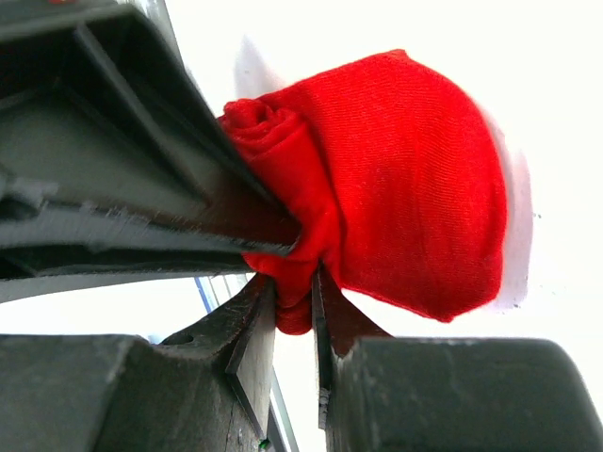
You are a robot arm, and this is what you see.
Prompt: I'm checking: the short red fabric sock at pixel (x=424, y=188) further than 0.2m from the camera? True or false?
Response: False.

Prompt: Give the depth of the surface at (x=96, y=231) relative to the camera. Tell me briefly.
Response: I'd estimate 0.076m.

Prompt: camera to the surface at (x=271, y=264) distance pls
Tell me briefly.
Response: Estimated at 0.126m.

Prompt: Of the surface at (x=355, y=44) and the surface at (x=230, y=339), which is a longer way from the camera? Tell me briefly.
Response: Probably the surface at (x=355, y=44).

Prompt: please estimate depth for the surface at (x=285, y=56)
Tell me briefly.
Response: I'd estimate 0.120m.

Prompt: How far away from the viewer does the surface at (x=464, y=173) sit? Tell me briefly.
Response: The camera is 0.091m from the surface at (x=464, y=173).

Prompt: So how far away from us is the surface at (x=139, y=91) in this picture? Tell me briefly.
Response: Roughly 0.090m from the viewpoint.

